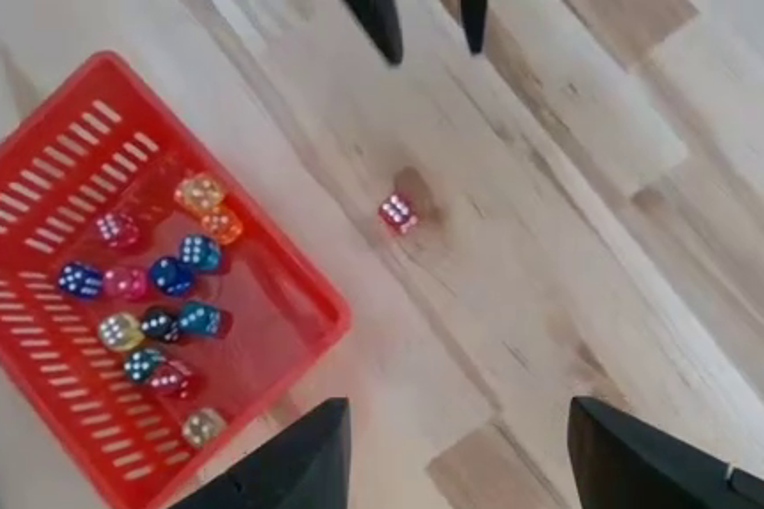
If the dice seen at (80, 277) were moved slightly rightward in the frame, would it get farther from the red die seen at (396, 211) in the image? Answer: No
Suppose the image were accidentally flipped horizontally. Would the dice seen at (80, 277) then show up to the left or right of the red die seen at (396, 211)? Answer: Right
